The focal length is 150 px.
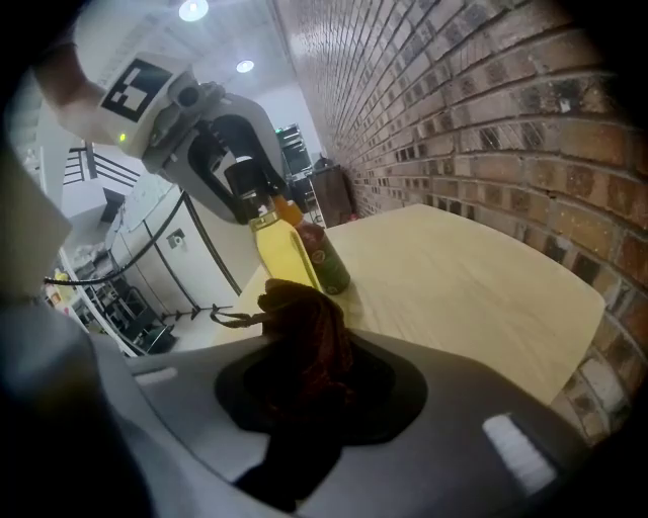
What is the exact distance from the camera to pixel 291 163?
4635mm

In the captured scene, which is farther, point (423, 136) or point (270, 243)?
point (423, 136)

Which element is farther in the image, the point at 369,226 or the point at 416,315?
the point at 369,226

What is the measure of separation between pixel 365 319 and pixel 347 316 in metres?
0.024

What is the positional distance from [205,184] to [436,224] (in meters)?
0.464

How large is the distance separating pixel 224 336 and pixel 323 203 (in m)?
1.847

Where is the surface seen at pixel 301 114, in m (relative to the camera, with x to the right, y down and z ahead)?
(-0.757, -4.431, 3.905)

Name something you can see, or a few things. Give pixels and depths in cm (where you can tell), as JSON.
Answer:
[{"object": "bunched dark red cloth", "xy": [310, 345]}, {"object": "brick wall", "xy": [486, 102]}, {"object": "yellow bottle", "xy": [284, 256], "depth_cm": 14.0}, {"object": "green label", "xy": [326, 262], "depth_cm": 20.5}]

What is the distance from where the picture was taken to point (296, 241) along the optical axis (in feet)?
0.473

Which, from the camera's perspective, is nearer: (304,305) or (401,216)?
(304,305)

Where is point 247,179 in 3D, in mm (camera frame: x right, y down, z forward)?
(-62, -59, 109)

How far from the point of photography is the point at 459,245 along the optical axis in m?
0.243

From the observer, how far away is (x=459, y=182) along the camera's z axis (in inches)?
12.22

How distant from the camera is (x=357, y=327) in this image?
0.176 metres

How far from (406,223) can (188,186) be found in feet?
1.536

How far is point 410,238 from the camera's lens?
32.8 cm

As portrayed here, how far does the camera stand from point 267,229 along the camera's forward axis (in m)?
0.126

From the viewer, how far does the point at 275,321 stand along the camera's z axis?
100 mm
